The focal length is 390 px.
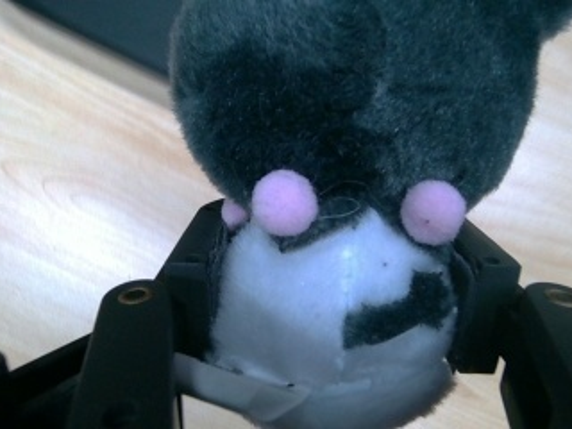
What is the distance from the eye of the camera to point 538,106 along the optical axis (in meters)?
0.256

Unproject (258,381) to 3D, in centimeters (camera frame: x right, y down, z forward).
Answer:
(-0.5, 3.1, 7.3)

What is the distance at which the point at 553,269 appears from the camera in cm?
25.3

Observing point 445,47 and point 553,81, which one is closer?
point 445,47

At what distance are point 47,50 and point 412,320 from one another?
290mm

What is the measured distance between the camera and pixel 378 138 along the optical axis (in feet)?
0.225

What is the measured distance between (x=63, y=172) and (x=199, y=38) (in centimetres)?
23.2

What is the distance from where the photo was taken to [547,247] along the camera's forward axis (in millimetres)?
254

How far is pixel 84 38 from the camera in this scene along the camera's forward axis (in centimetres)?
25.8

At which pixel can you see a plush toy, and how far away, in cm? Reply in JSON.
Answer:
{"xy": [353, 168], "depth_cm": 7.2}

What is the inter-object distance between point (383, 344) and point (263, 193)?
36 millimetres

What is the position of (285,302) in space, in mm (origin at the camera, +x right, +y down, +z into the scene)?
(0, 17, 76)

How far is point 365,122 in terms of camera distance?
67mm

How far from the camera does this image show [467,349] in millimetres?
80

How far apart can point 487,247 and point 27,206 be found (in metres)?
0.276

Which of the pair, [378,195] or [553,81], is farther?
[553,81]

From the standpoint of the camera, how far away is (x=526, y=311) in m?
0.069
